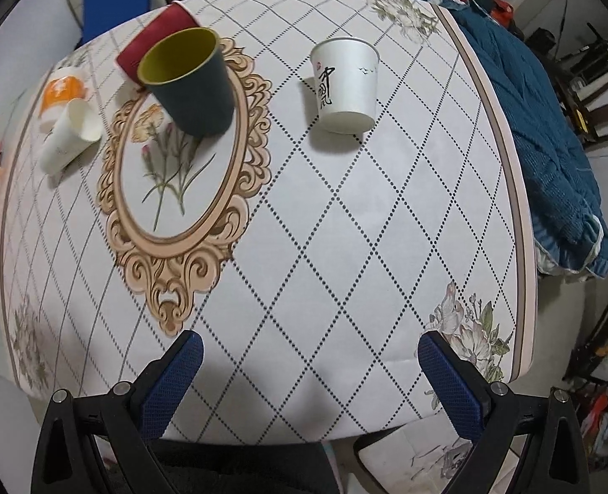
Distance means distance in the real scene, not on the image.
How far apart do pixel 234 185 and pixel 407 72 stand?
25.8 cm

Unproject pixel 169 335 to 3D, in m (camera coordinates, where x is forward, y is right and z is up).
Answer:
(0.216, -0.131, -0.084)

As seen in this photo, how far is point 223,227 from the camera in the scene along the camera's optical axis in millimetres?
228

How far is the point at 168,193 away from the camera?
22.9 cm

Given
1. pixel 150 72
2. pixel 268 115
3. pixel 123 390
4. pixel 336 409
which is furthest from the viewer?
pixel 268 115

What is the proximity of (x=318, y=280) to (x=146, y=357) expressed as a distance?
0.195 metres

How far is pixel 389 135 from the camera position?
245 millimetres

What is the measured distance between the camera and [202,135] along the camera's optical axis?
22.7 cm

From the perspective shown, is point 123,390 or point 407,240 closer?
point 123,390

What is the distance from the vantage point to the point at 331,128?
0.761ft

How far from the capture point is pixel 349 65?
0.187 metres

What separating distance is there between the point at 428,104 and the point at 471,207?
13.5 centimetres

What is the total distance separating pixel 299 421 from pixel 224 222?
20.6 cm

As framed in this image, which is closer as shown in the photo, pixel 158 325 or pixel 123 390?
pixel 123 390

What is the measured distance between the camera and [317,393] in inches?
8.53

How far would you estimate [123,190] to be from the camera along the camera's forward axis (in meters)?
0.227

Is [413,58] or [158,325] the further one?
[413,58]

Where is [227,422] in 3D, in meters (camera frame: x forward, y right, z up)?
(0.209, -0.079, -0.175)

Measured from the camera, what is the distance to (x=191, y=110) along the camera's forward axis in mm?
181

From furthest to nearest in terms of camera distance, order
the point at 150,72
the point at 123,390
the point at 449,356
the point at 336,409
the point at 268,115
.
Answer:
1. the point at 268,115
2. the point at 336,409
3. the point at 150,72
4. the point at 449,356
5. the point at 123,390

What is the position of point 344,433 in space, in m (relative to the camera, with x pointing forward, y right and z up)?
(0.212, 0.041, -0.190)

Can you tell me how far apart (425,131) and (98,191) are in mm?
381

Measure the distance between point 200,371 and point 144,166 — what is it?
0.219 m
